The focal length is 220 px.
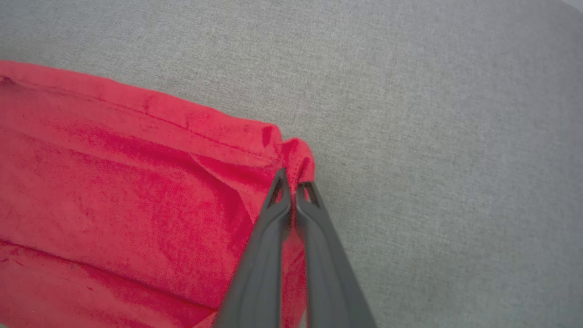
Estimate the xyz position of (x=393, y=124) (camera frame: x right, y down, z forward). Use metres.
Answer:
(0.082, -0.030, 0.176)

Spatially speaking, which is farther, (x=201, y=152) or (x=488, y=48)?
(x=488, y=48)

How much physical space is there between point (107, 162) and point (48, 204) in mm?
55

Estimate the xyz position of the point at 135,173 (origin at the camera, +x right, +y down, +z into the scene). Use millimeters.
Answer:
(-116, 9, 167)

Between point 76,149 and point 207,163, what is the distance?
0.372 ft

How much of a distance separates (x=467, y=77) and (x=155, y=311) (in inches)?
11.91

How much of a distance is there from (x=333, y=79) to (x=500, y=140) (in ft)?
0.476

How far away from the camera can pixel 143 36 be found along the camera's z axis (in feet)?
0.649

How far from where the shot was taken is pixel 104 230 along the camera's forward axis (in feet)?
0.523

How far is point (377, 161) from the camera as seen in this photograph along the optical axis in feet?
0.556

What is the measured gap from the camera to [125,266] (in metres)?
0.153

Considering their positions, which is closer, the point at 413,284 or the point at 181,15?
the point at 413,284

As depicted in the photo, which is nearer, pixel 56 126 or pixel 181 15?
pixel 56 126

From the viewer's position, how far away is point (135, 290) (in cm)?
15.0

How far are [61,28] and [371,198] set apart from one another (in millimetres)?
325

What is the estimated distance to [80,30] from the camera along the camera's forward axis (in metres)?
0.202

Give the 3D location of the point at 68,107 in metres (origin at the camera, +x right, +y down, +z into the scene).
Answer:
(-0.175, -0.044, 0.169)

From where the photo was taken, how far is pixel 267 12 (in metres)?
0.206

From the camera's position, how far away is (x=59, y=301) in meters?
0.147

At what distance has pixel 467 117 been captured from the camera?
0.589 feet

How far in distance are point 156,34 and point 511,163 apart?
321 mm
